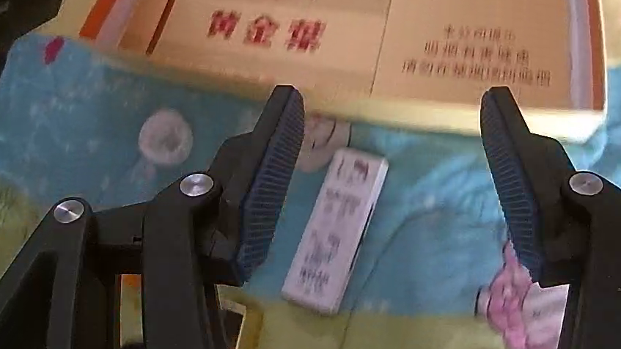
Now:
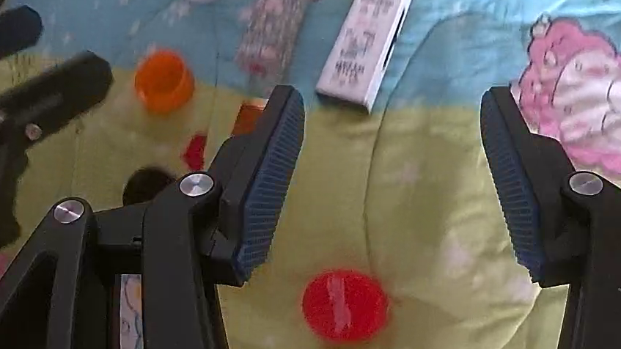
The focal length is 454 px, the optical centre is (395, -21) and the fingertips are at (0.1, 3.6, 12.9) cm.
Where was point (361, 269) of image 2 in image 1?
out of view
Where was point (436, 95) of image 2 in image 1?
[403, 302]
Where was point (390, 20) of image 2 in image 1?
[357, 223]
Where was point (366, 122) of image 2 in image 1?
[333, 322]
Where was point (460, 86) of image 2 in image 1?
[427, 292]
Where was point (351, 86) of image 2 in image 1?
[316, 296]
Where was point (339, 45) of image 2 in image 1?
[304, 249]
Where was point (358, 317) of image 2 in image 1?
out of view
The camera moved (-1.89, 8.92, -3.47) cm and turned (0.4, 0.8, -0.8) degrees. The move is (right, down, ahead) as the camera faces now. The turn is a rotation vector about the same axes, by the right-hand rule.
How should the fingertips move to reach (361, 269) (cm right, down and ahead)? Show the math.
In image 1: out of view, so can't triangulate
Depth ≈ 14.8 cm
Right of the camera ≈ -1.3 cm
Down from the camera ≈ 11.1 cm
Offset = (right, down, depth) - fingertips = (-1.3, 11.1, 14.8) - (0.1, 3.6, 12.9) = (-1.4, 7.5, 1.9) cm
Between the fingers? no
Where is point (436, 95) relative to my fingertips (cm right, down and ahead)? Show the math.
In image 1: (403, 302)
Lens distortion: too large to triangulate
Depth ≈ 19.5 cm
Right of the camera = (x - centre x) * depth / focal length = (436 - 395) * 19.5 / 454 = 1.8 cm
Down from the camera = (y - centre y) * depth / focal length = (95 - (-21)) * 19.5 / 454 = 5.0 cm
Offset = (right, down, depth) - fingertips = (1.8, 5.0, 19.5) - (0.1, 3.6, 12.9) = (1.7, 1.4, 6.6) cm
Between the fingers? no
